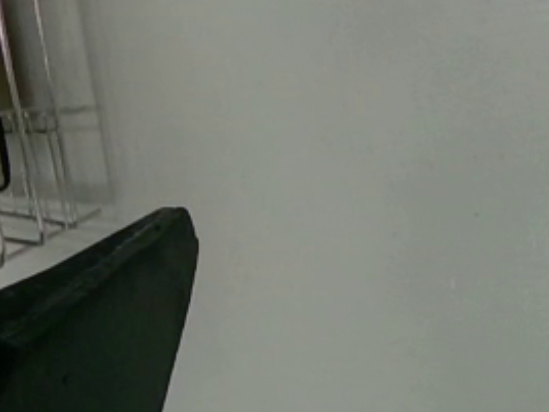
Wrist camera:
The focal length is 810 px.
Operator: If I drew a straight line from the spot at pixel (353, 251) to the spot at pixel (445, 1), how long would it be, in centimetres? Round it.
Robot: 13 cm
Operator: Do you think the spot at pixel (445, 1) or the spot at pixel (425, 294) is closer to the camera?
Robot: The spot at pixel (445, 1)
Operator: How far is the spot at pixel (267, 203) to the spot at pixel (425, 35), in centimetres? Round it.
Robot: 14 cm
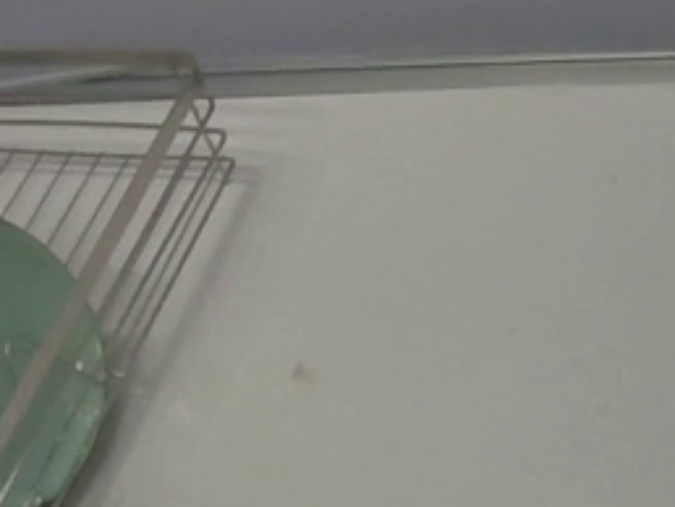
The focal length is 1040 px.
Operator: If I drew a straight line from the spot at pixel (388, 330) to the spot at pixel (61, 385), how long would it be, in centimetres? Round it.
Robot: 22 cm
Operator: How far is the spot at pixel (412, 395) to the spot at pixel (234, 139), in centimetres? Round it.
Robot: 31 cm
